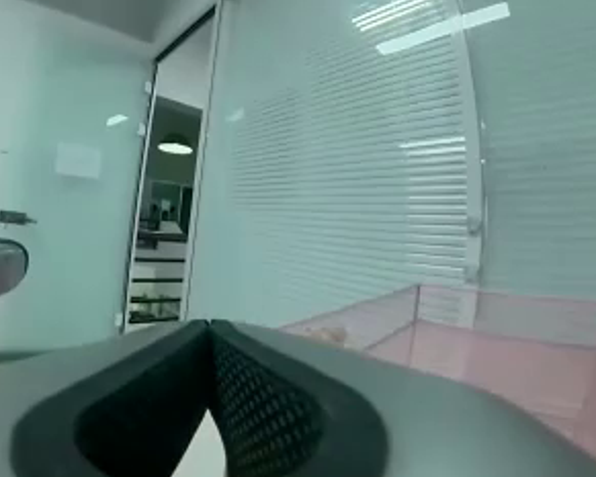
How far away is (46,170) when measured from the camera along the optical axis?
1458mm

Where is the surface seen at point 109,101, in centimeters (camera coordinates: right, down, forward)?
(-127.9, -93.1, 171.5)

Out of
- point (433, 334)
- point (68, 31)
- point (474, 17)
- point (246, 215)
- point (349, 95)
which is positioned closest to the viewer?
point (433, 334)

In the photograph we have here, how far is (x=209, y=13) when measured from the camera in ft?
4.65

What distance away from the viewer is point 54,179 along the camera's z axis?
150.5 centimetres

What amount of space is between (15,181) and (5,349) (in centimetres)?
107.3

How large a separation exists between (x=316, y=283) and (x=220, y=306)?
470mm

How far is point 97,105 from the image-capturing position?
1655 millimetres

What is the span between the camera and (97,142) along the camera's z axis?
1693 mm

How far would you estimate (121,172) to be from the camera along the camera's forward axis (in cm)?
185.4

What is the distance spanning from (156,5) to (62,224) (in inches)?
75.76

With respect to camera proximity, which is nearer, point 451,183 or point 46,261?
point 451,183

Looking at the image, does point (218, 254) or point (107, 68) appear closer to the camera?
point (218, 254)

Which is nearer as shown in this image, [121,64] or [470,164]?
[470,164]

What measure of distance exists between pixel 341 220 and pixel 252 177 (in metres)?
0.41

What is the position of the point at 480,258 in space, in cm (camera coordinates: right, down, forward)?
(38.3, 5.2, 64.9)

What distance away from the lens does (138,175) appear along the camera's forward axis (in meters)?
1.94

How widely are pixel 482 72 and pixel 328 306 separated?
27.37 inches

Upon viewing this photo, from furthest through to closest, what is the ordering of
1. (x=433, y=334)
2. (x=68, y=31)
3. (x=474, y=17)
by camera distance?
(x=68, y=31) > (x=474, y=17) > (x=433, y=334)

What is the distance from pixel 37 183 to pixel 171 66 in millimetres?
1306

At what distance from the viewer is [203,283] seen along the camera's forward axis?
4.215ft

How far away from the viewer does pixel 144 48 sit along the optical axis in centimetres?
185.4

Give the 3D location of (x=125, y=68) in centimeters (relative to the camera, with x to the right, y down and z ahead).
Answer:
(-121.2, -122.1, 176.8)
